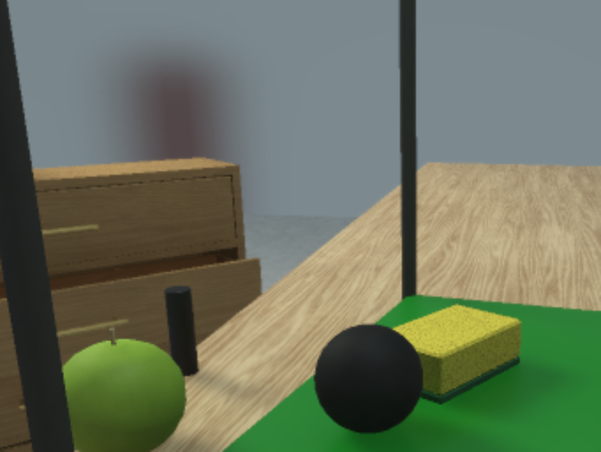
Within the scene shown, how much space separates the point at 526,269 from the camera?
0.867 m

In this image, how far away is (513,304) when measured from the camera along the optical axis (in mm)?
714

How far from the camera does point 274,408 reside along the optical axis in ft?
1.685

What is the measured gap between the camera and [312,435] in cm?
47.0

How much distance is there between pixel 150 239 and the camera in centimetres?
148.1

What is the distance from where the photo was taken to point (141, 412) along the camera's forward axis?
0.444 meters

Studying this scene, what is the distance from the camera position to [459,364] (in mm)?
506
